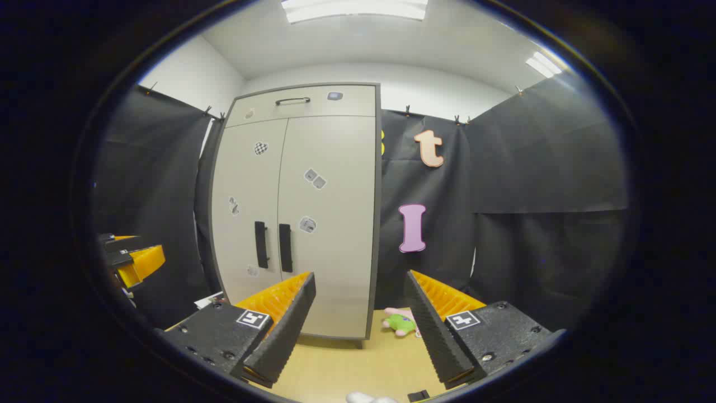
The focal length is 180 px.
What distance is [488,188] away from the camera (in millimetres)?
894

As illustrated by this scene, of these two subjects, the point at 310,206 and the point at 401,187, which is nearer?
the point at 310,206

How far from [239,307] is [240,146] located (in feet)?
1.78

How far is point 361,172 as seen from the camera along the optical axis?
446 millimetres

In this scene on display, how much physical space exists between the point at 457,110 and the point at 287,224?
4.986 ft

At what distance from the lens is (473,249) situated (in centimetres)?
100.6

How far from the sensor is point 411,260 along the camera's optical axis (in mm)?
1012

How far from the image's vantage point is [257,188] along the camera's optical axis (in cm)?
44.0

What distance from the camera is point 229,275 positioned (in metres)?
0.43

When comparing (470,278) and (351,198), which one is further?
(470,278)

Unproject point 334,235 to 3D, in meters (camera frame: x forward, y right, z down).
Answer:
(0.447, -0.064, 0.085)

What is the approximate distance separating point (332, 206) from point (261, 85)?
5.682 ft

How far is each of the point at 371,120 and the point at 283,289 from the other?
0.49 meters

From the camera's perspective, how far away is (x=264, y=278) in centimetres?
43.9

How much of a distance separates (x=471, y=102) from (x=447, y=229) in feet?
4.29

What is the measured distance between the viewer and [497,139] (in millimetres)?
784

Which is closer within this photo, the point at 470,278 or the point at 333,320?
the point at 333,320

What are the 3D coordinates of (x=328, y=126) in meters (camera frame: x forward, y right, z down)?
(0.449, -0.085, -0.248)

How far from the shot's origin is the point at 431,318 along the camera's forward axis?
0.08 metres

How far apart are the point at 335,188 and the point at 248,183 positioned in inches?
10.16

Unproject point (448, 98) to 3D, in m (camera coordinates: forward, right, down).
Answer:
(1.124, 0.756, -1.035)
